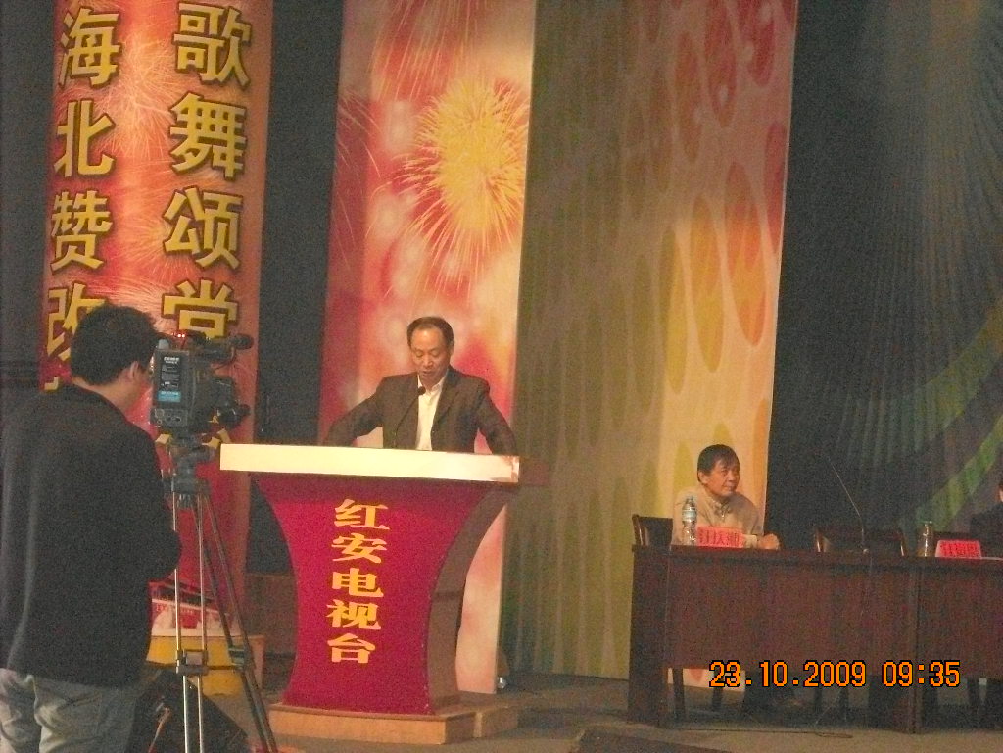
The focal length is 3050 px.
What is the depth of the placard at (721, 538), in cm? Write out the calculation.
Edge pixels: (696, 536), (746, 539)
Physical size ≈ 22.0 cm
Size in the image = √((746 − 696)² + (539 − 536)²) = 50 px
Depth = focal length × physical size ÷ size in the image = 3050 × 22.0 ÷ 50 = 1342.0 cm
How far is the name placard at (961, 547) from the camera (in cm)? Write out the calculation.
Edge pixels: (935, 549), (981, 550)
Physical size ≈ 20.8 cm
Size in the image = √((981 − 935)² + (550 − 549)²) = 46 px
Depth = focal length × physical size ÷ size in the image = 3050 × 20.8 ÷ 46 = 1379.1 cm
